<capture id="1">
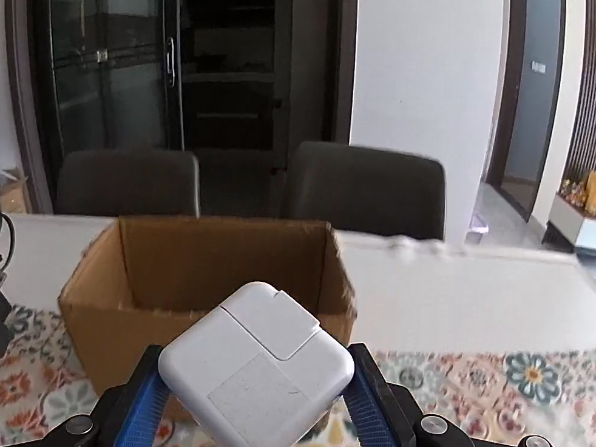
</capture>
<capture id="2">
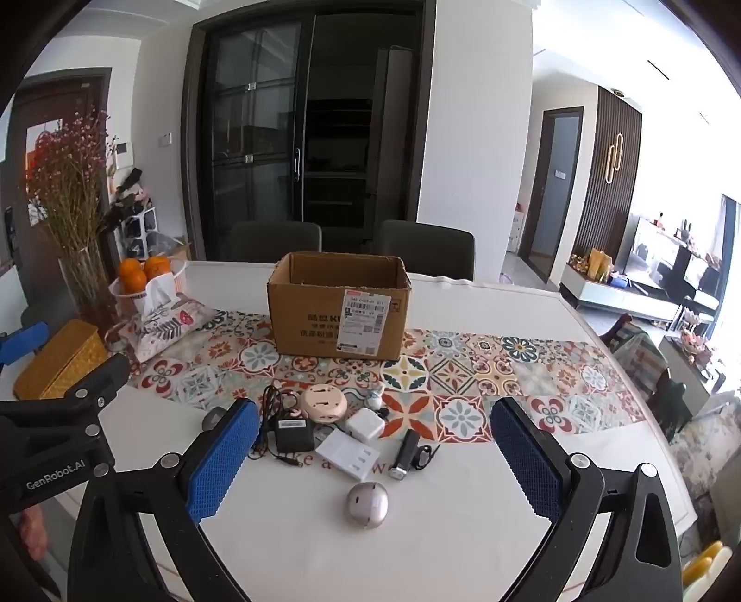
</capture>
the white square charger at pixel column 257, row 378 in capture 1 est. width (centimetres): 4.4
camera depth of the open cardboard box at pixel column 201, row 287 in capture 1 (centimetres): 43.0
